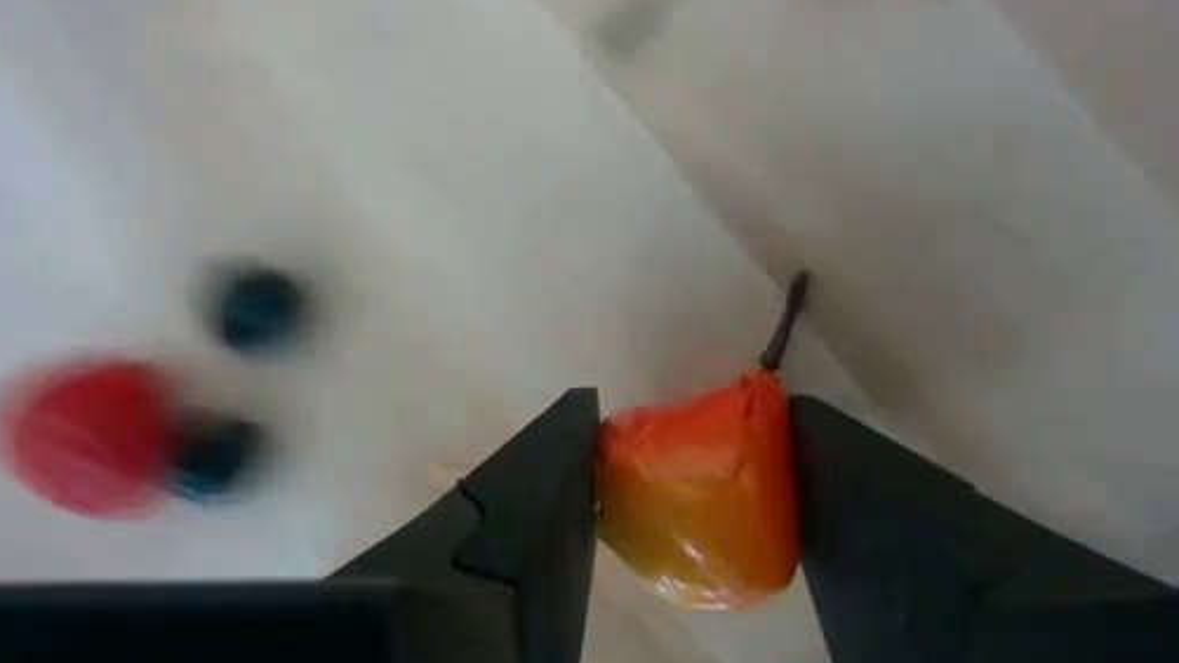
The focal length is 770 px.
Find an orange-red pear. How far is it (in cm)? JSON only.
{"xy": [702, 494], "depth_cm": 8.7}
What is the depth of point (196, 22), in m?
0.126
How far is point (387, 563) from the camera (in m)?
0.061
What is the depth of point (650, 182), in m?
0.112
